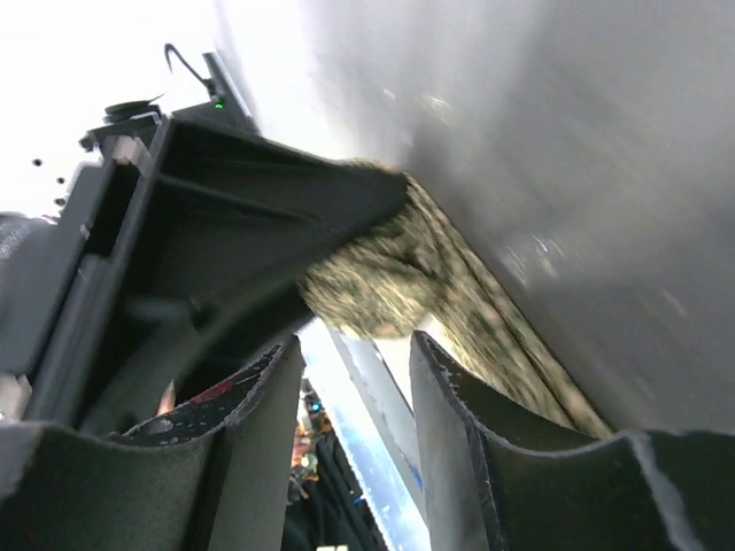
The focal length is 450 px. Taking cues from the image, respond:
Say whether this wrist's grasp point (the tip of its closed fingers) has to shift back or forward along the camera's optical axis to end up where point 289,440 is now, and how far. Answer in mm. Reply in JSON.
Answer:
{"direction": "back", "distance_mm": 30}

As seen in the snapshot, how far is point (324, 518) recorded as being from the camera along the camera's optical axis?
1.026 m

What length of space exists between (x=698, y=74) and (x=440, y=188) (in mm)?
83

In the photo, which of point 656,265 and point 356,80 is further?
point 356,80

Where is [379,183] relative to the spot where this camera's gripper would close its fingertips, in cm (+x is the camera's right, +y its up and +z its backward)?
(0.8, 5.2, -0.1)

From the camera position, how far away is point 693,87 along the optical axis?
0.063 metres

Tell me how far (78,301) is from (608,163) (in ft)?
0.397

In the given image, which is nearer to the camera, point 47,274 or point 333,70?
point 47,274

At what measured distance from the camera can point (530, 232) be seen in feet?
0.356

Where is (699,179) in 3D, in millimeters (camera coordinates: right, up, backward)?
(50, 15, -66)

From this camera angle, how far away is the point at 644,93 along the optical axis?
0.228 feet

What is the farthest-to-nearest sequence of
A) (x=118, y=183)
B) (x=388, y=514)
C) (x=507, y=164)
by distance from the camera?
(x=388, y=514)
(x=118, y=183)
(x=507, y=164)

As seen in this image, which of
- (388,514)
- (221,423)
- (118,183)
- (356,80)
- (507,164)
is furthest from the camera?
(388,514)

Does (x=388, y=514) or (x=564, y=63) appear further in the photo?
(x=388, y=514)

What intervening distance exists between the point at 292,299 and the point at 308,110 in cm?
12.1

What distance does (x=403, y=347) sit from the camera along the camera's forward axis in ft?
0.797

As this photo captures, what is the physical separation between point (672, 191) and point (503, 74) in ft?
0.144

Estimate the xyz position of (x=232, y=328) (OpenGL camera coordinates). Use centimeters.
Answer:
(-5.0, -1.9, -16.8)

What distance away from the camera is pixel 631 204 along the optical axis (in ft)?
0.260

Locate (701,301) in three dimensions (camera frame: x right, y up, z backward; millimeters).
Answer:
(55, -4, -74)

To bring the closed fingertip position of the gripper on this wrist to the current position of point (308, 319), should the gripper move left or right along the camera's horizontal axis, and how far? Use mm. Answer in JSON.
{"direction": "left", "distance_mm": 20}

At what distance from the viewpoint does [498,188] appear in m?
0.113

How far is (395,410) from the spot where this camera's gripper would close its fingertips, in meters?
0.178

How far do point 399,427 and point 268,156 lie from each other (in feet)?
0.756

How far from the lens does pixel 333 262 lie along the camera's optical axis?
15.8 centimetres

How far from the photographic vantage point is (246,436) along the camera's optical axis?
0.245 ft

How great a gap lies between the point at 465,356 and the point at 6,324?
13.4 cm
